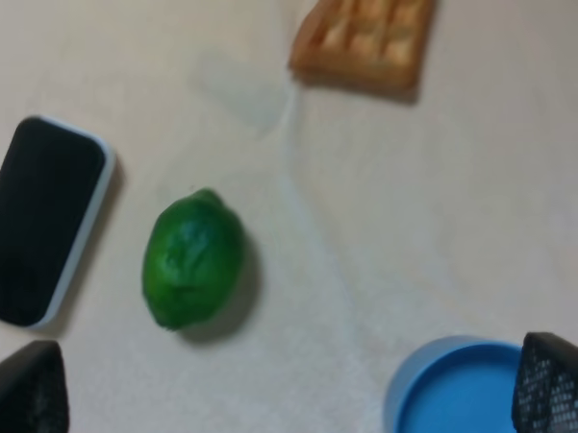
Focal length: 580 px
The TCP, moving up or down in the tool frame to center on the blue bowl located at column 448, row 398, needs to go 18.7 centimetres down.
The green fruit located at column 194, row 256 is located 22.4 centimetres from the end effector's fingertips.
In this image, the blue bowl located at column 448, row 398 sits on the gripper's right.
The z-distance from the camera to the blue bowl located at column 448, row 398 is 40.2 centimetres.
